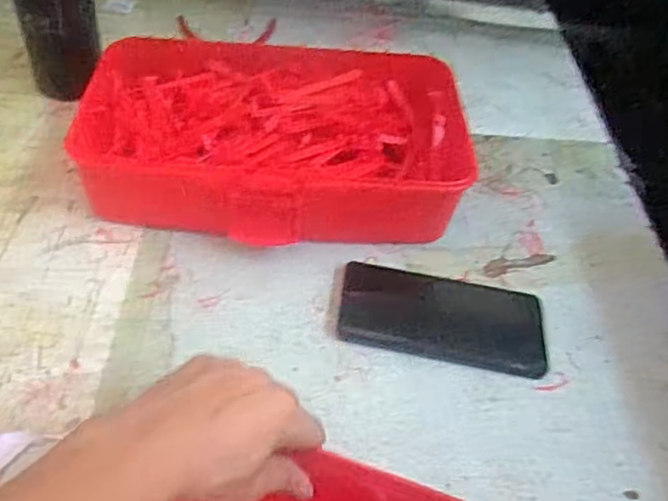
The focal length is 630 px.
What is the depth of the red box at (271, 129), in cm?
61.4
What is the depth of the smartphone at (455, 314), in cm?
52.9
